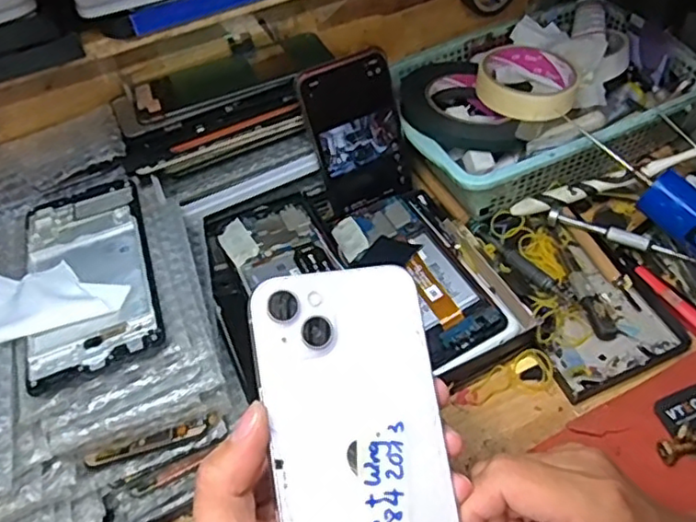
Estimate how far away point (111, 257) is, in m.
0.38
